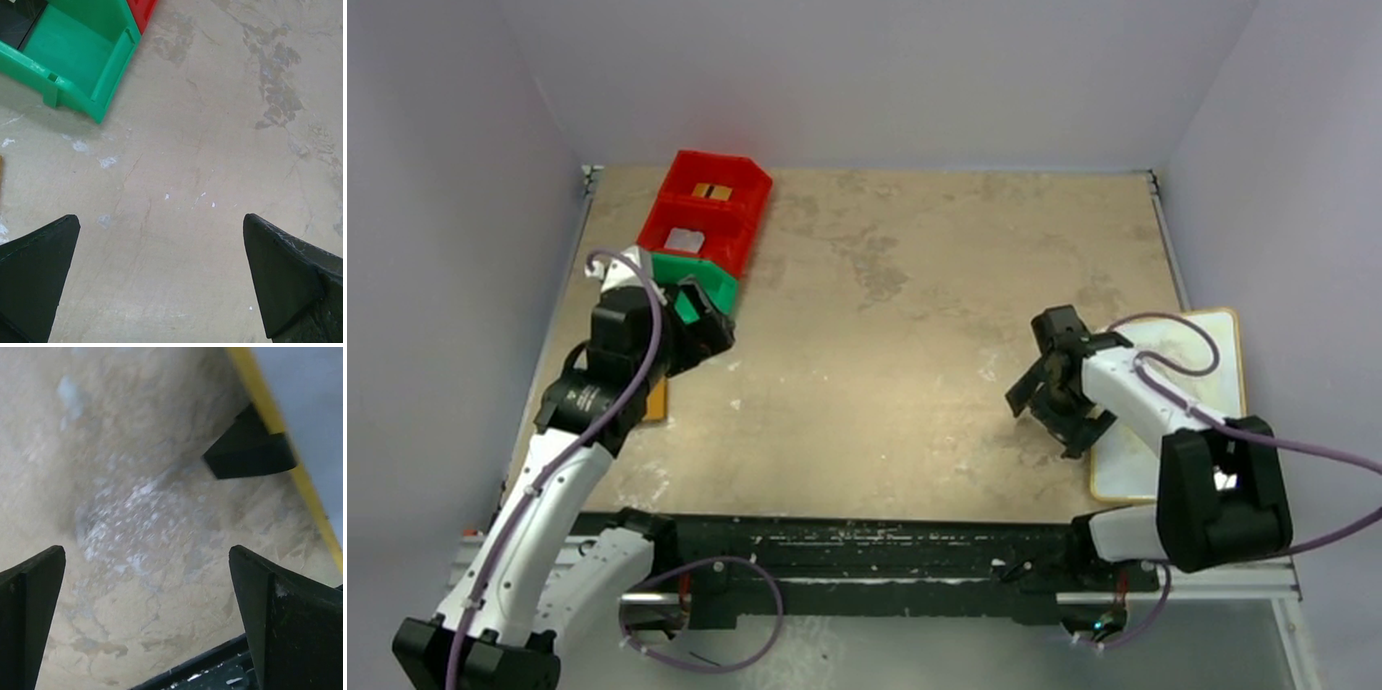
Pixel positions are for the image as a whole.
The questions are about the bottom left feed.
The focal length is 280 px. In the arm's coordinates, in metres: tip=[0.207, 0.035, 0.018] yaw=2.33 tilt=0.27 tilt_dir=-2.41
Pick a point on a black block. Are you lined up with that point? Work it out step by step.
Black block: at (248, 453)
Spot straight below the gripper: (147, 536)
Error right in the image ≈ 0.034 m
Error up in the image ≈ 0.064 m
Image right, in the arm's axes = (cos(yaw), sin(yaw)) = (cos(2.33), sin(2.33)) = (-0.688, 0.725)
Image up, in the arm's axes = (-sin(yaw), cos(yaw)) = (-0.725, -0.688)
Move = error right × image right + error up × image up = 0.034 × (-0.688, 0.725) + 0.064 × (-0.725, -0.688) = (-0.070, -0.019) m
Goal = tip + move = (0.207, 0.035) + (-0.070, -0.019) = (0.137, 0.016) m
Distance to move = √((-0.070)² + (-0.019)²) = 0.073 m
Lined up (within 0.02 m)? 0.073 ≥ 0.02, so no
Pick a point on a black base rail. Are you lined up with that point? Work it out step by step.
Black base rail: at (216, 676)
Spot straight below the gripper: (147, 536)
Error right in the image ≈ 0.066 m
Error up in the image ≈ -0.177 m
Image right, in the arm's axes = (cos(yaw), sin(yaw)) = (cos(2.33), sin(2.33)) = (-0.688, 0.725)
Image up, in the arm's axes = (-sin(yaw), cos(yaw)) = (-0.725, -0.688)
Move = error right × image right + error up × image up = 0.066 × (-0.688, 0.725) + (-0.177) × (-0.725, -0.688) = (0.083, 0.170) m
Goal = tip + move = (0.207, 0.035) + (0.083, 0.170) = (0.290, 0.205) m
Distance to move = √(0.083² + 0.170²) = 0.189 m
Lined up (within 0.02 m)? 0.189 ≥ 0.02, so no
